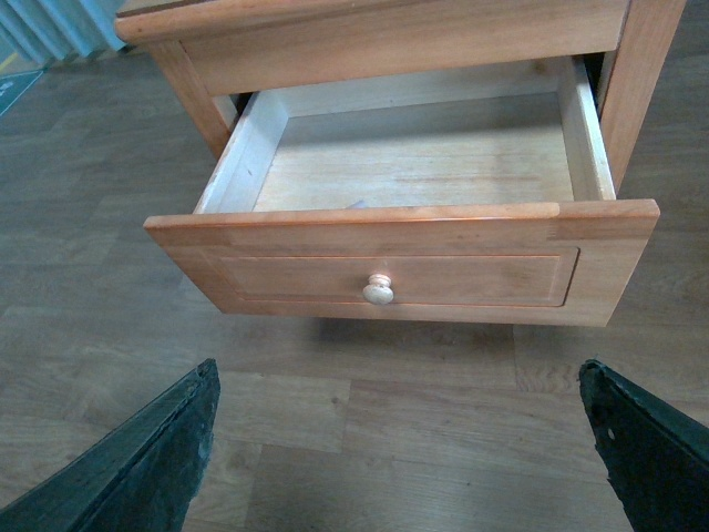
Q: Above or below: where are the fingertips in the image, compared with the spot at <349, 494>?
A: Above
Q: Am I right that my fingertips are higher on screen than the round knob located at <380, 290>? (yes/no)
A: No
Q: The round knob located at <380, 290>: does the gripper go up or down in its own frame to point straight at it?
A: Down
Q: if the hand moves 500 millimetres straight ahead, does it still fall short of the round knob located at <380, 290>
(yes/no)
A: No
